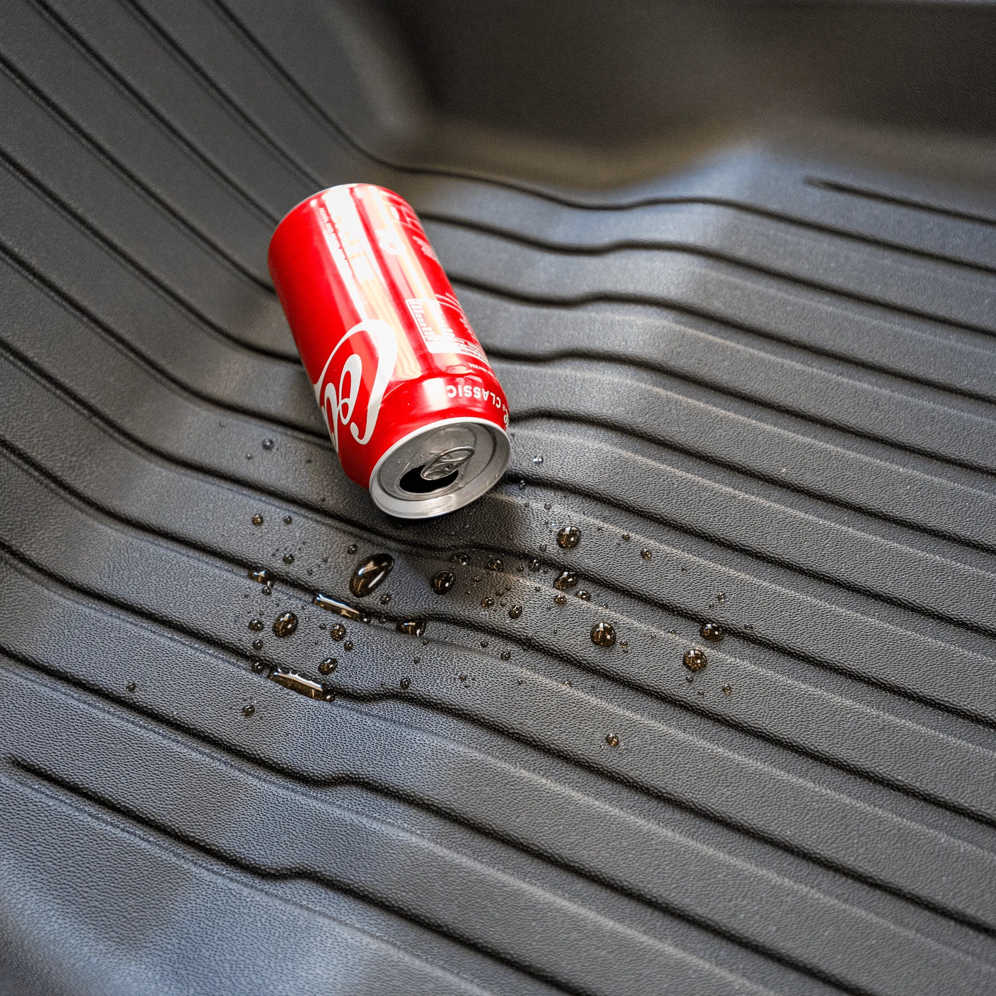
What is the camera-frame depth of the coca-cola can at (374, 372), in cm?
50.8
